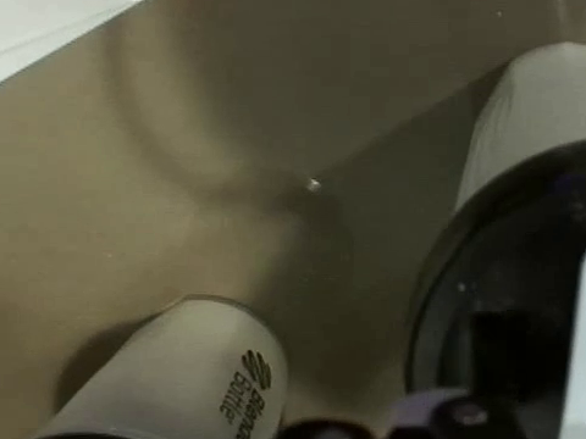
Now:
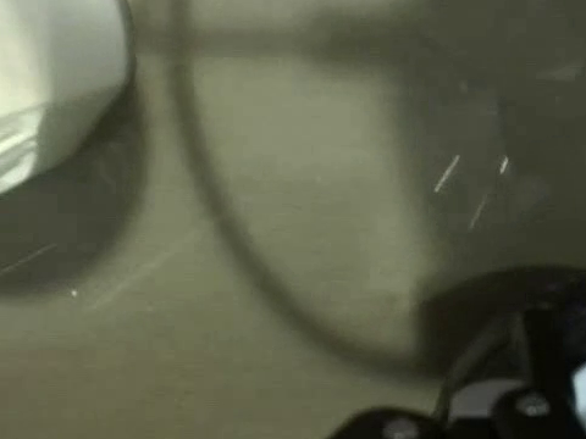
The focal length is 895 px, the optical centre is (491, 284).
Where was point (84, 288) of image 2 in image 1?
out of view
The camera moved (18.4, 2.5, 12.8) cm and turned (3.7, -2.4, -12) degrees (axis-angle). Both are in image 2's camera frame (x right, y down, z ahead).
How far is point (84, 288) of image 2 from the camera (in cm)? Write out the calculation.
Match in image 1: out of view, so can't triangulate
Depth ≈ 25.7 cm
